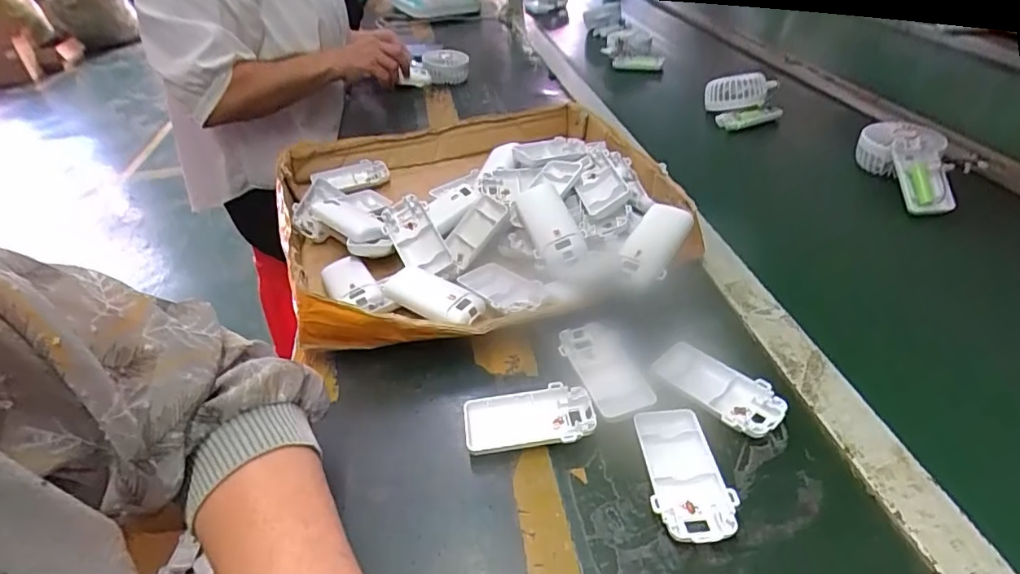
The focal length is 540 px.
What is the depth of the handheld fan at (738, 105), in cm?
82.8
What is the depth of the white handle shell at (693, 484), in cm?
36.7
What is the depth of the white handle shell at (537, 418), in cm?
40.7
